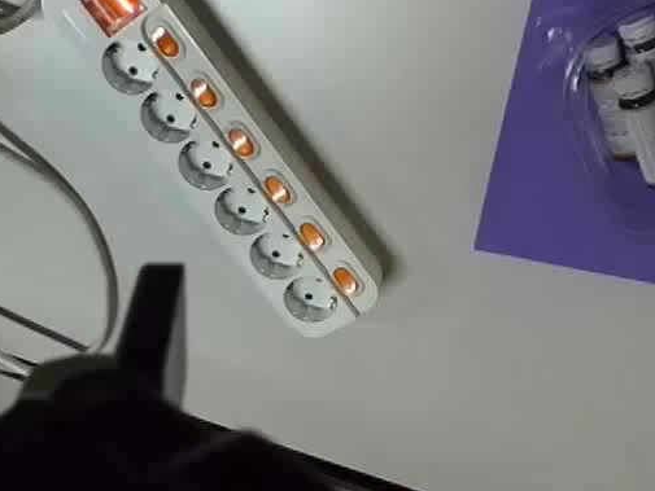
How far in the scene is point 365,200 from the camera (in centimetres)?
68.9

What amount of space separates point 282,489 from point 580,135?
58.3cm

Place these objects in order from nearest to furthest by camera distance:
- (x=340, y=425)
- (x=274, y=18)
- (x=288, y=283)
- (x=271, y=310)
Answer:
(x=274, y=18), (x=288, y=283), (x=271, y=310), (x=340, y=425)

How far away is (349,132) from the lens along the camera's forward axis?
0.666 meters

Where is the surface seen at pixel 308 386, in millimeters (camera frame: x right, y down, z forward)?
(-17, 115, 782)

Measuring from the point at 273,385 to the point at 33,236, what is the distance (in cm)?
22.9

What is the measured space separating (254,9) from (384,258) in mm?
207

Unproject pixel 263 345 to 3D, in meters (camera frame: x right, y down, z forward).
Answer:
(-0.052, 0.080, 0.768)

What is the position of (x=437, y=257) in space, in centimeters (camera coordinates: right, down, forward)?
(8.0, 0.8, 70.5)

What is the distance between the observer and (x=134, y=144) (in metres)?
0.695

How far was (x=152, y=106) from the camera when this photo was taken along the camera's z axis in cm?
65.0

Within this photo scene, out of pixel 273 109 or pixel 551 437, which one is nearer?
pixel 273 109

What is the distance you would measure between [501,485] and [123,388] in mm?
731

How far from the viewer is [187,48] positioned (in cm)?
61.6

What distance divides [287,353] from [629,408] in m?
0.265

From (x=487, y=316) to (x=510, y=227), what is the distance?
78mm

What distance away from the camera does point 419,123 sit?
65.5cm

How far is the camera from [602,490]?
2.597ft

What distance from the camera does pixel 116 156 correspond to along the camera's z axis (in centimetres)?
70.2

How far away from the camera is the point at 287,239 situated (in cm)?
67.7

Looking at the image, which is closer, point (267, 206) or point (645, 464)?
point (267, 206)

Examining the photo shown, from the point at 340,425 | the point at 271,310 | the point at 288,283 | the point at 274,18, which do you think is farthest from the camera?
the point at 340,425

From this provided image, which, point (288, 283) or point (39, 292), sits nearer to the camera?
point (288, 283)
